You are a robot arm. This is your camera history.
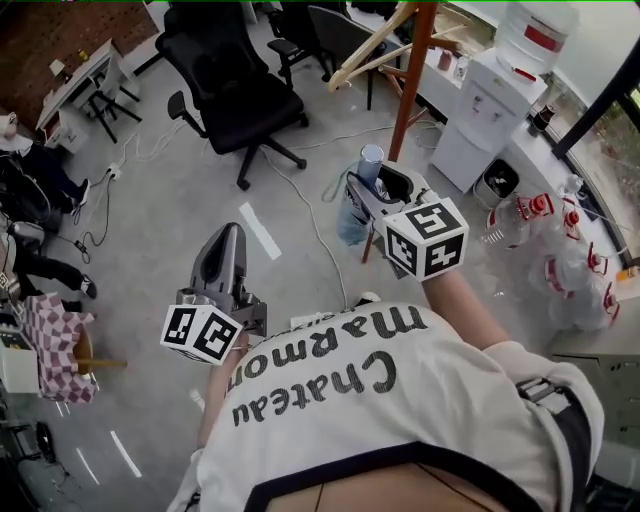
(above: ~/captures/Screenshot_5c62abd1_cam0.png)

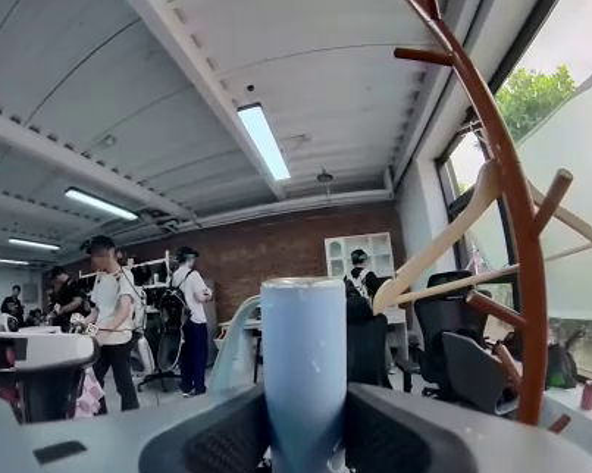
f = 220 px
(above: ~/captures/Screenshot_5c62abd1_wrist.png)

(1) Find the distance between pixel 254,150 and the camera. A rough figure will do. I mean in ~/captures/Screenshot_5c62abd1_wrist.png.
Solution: 2.5 m
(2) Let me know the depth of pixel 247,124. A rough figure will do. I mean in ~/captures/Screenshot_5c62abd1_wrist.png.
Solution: 1.9 m
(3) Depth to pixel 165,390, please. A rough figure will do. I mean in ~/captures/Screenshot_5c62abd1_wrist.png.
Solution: 2.2 m
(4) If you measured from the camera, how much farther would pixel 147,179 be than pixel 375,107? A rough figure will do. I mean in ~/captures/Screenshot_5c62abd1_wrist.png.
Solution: 0.9 m
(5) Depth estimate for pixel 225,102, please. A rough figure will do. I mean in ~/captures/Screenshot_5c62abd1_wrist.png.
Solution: 1.9 m
